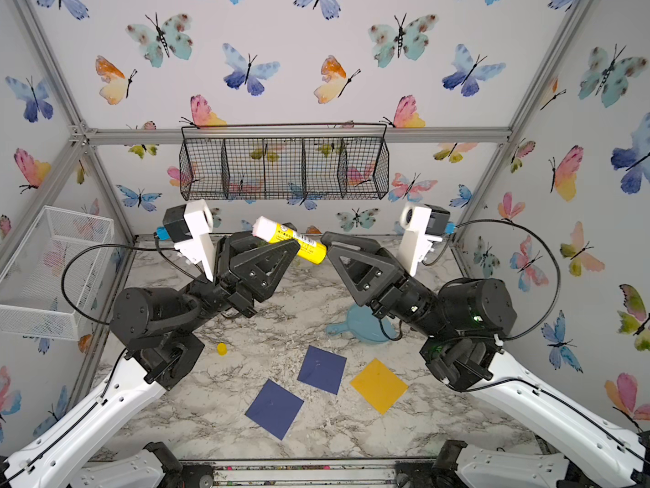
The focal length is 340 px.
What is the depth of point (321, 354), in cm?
95.7
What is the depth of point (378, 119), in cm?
95.1
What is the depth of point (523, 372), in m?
0.448
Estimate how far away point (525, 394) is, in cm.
43.1
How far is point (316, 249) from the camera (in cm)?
40.9
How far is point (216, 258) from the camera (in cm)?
42.8
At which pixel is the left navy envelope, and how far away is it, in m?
(274, 407), 0.868 m
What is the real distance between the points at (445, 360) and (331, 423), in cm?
47.4
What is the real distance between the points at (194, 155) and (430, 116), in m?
0.661
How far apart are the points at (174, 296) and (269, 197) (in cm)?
61.0
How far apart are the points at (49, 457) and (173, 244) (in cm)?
28.3
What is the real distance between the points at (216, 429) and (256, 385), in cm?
14.3
